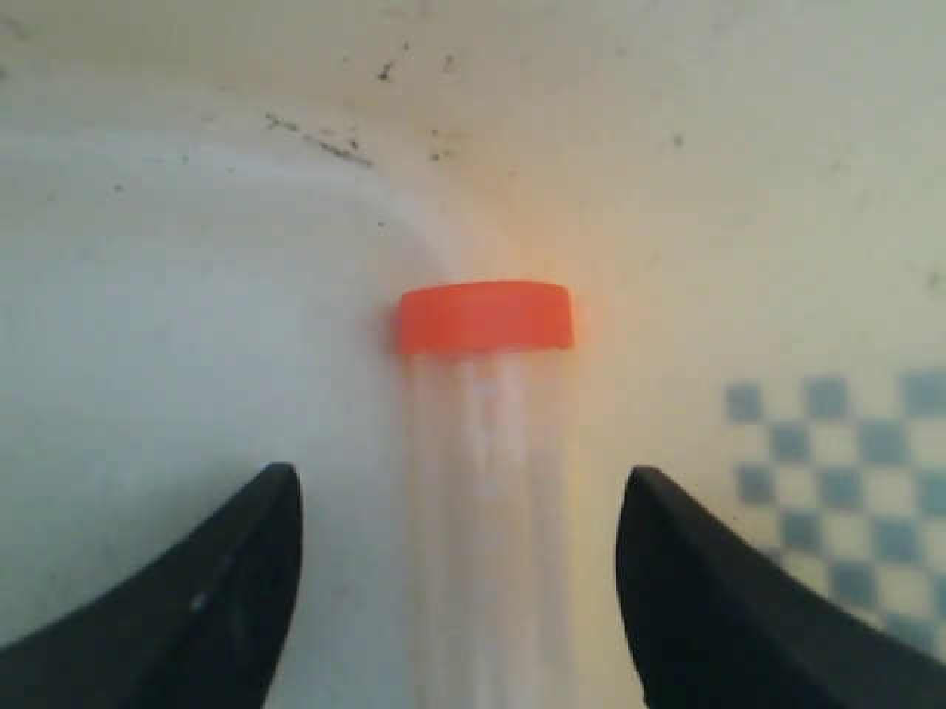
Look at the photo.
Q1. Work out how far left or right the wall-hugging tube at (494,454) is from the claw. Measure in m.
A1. right 0.005 meters

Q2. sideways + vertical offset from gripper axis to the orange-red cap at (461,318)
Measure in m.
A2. left 0.001 meters and up 0.028 meters

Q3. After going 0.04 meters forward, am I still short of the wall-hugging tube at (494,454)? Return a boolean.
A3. false

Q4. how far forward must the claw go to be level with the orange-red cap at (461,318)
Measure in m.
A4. 0.017 meters

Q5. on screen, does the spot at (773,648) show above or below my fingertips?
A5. below

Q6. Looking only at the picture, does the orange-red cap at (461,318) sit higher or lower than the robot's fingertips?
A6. higher

